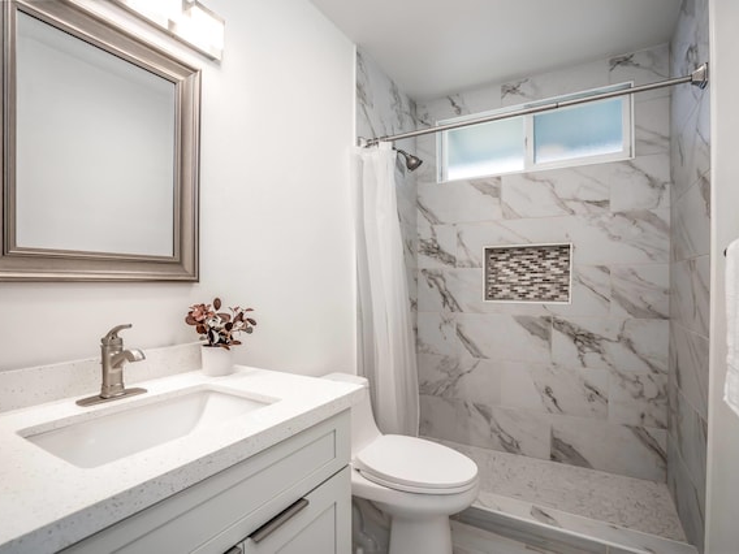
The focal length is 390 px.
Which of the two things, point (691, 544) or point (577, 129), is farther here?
point (577, 129)

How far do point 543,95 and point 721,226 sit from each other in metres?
1.52

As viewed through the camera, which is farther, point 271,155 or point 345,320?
point 345,320

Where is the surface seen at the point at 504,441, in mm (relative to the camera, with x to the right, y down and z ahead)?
(914, 1115, 2609)

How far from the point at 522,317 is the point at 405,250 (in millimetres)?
904

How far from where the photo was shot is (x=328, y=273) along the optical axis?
2.01m

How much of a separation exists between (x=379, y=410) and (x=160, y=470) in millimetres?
1575

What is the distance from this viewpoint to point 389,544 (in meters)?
1.60

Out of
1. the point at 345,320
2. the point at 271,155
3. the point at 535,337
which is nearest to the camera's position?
the point at 271,155

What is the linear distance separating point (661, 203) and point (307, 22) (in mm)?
2156

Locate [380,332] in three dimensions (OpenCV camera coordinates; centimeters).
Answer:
(6, 30, 212)

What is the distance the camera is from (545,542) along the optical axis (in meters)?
1.80

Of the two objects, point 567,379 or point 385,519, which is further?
point 567,379

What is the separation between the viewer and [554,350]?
2.46 meters

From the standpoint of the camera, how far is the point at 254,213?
1576 millimetres

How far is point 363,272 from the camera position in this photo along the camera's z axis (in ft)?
7.13

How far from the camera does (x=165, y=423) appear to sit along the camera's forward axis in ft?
3.60

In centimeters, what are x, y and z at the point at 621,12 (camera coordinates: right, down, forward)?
(126, -132, 191)

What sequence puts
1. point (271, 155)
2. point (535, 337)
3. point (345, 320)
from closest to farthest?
point (271, 155)
point (345, 320)
point (535, 337)

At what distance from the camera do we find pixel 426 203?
2880 millimetres

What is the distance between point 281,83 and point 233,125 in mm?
385

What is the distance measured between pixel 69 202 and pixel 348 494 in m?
1.11

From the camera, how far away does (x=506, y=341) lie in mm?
2599
